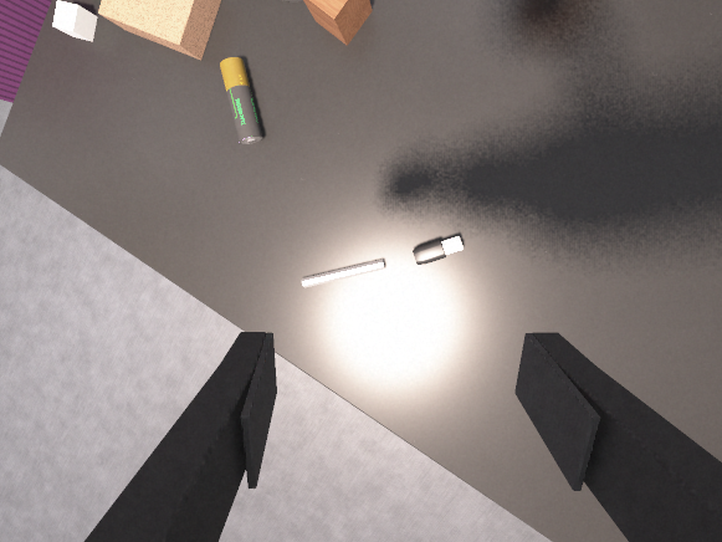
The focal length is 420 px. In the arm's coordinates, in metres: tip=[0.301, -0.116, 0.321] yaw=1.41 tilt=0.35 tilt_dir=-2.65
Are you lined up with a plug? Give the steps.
Plug: at (436, 250)
Where the gripper would land: (419, 277)
Error right in the image ≈ 0.013 m
Error up in the image ≈ 0.024 m
Image right, in the arm's axes = (cos(yaw), sin(yaw)) = (cos(1.41), sin(1.41)) = (0.160, 0.987)
Image up, in the arm's axes = (-sin(yaw), cos(yaw)) = (-0.987, 0.160)
Move = error right × image right + error up × image up = 0.013 × (0.160, 0.987) + 0.024 × (-0.987, 0.160) = (-0.022, 0.017) m
New position = tip + move = (0.301, -0.116) + (-0.022, 0.017) = (0.279, -0.099) m
Distance to move = √((-0.022)² + 0.017²) = 0.028 m
Lined up (within 0.02 m)? 0.028 ≥ 0.02, so no
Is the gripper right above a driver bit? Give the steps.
Driver bit: at (343, 274)
Where the gripper would land: (419, 277)
Error right in the image ≈ -0.065 m
Error up in the image ≈ 0.003 m
Image right, in the arm's axes = (cos(yaw), sin(yaw)) = (cos(1.41), sin(1.41)) = (0.160, 0.987)
Image up, in the arm's axes = (-sin(yaw), cos(yaw)) = (-0.987, 0.160)
Move = error right × image right + error up × image up = -0.065 × (0.160, 0.987) + 0.003 × (-0.987, 0.160) = (-0.013, -0.064) m
New position = tip + move = (0.301, -0.116) + (-0.013, -0.064) = (0.288, -0.180) m
Distance to move = √((-0.013)² + (-0.064)²) = 0.065 m
Lined up (within 0.02 m)? 0.065 ≥ 0.02, so no
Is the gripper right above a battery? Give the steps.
Battery: at (241, 100)
Where the gripper would land: (419, 277)
Error right in the image ≈ -0.152 m
Error up in the image ≈ 0.152 m
Image right, in the arm's axes = (cos(yaw), sin(yaw)) = (cos(1.41), sin(1.41)) = (0.160, 0.987)
Image up, in the arm's axes = (-sin(yaw), cos(yaw)) = (-0.987, 0.160)
Move = error right × image right + error up × image up = -0.152 × (0.160, 0.987) + 0.152 × (-0.987, 0.160) = (-0.174, -0.126) m
New position = tip + move = (0.301, -0.116) + (-0.174, -0.126) = (0.127, -0.242) m
Distance to move = √((-0.174)² + (-0.126)²) = 0.215 m
Lined up (within 0.02 m)? 0.215 ≥ 0.02, so no
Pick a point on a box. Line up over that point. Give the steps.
Box: at (160, 4)
Where the gripper would land: (419, 277)
Error right in the image ≈ -0.217 m
Error up in the image ≈ 0.230 m
Image right, in the arm's axes = (cos(yaw), sin(yaw)) = (cos(1.41), sin(1.41)) = (0.160, 0.987)
Image up, in the arm's axes = (-sin(yaw), cos(yaw)) = (-0.987, 0.160)
Move = error right × image right + error up × image up = -0.217 × (0.160, 0.987) + 0.230 × (-0.987, 0.160) = (-0.262, -0.177) m
New position = tip + move = (0.301, -0.116) + (-0.262, -0.177) = (0.039, -0.293) m
Distance to move = √((-0.262)² + (-0.177)²) = 0.316 m
Lined up before the move (within 0.02 m)? 0.316 ≥ 0.02, so no
